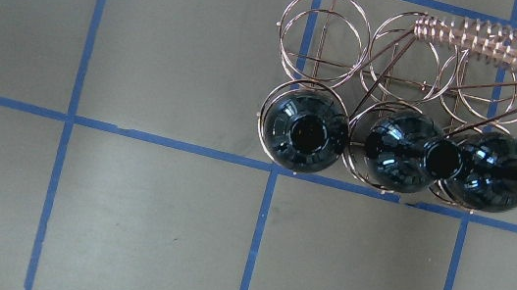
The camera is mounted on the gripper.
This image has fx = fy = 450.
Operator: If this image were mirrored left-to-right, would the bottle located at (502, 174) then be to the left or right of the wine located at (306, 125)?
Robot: left
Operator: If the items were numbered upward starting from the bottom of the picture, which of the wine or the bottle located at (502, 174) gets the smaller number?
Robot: the bottle
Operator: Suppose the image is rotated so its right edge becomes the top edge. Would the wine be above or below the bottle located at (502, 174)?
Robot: below
